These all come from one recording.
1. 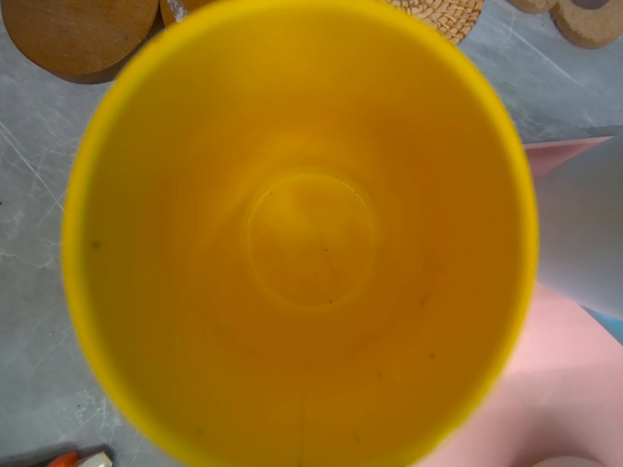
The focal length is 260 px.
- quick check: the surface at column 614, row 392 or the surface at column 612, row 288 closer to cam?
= surface at column 612, row 288
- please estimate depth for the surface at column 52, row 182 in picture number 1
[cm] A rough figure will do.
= 19
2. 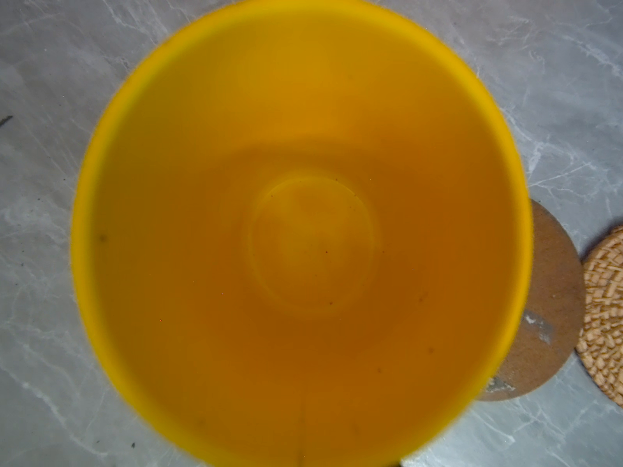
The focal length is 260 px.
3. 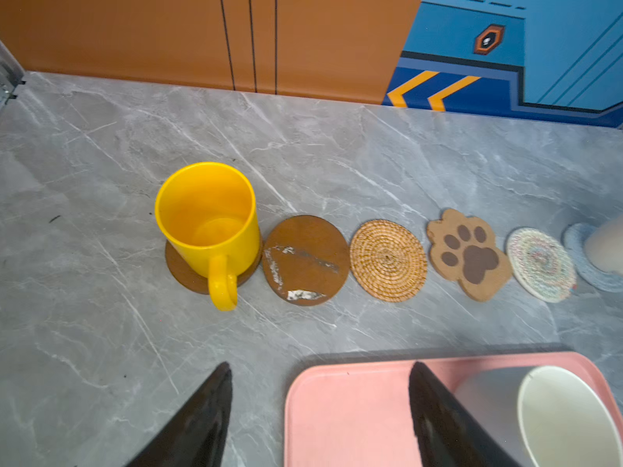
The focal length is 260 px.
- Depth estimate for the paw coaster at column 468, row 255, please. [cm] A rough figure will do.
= 36
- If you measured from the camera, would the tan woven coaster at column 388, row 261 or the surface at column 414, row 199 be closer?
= tan woven coaster at column 388, row 261
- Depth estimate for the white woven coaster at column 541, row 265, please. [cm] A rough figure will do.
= 37
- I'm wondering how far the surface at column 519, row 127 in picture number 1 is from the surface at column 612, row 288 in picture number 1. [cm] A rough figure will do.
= 11
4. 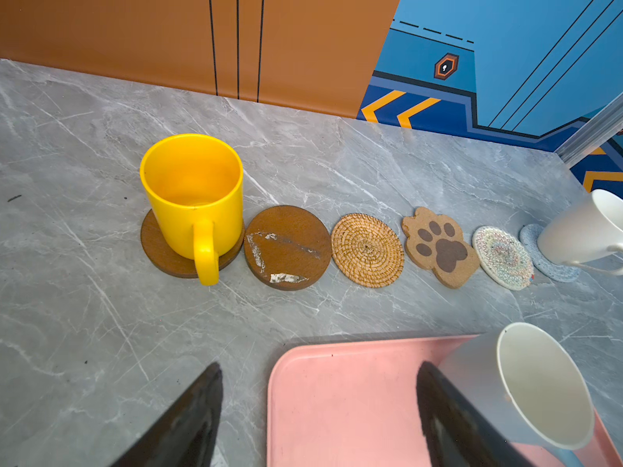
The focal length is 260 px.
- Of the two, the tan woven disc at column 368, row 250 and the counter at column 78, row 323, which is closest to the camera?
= counter
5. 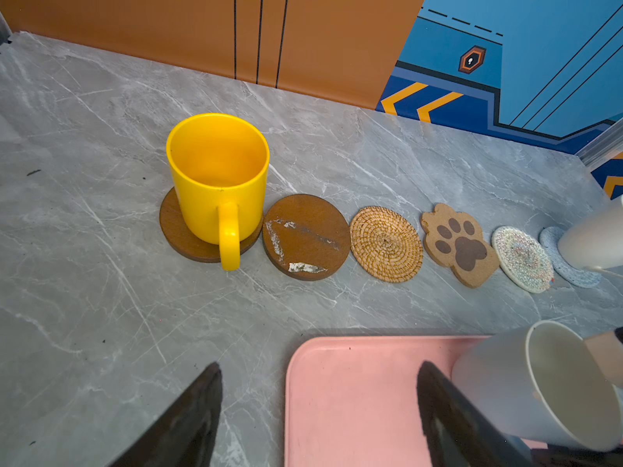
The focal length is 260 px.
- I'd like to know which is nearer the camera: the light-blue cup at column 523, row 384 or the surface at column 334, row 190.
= light-blue cup at column 523, row 384
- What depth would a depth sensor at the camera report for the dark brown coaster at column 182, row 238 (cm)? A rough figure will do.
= 28
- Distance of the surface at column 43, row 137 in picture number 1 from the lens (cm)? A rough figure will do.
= 19
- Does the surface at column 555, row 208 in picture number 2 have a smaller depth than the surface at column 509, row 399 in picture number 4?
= Yep
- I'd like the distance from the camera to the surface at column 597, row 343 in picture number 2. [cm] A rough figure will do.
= 14
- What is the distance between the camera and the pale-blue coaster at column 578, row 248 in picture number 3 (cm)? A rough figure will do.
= 39
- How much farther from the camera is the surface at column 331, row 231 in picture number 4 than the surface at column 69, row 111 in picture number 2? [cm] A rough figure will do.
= 20
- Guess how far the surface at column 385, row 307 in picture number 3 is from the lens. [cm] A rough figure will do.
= 32
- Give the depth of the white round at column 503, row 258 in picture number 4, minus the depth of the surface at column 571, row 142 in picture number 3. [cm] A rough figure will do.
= -10
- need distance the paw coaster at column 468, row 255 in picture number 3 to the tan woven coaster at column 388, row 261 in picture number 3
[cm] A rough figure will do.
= 12
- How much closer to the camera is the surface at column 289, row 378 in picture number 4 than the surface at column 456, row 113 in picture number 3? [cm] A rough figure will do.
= 26
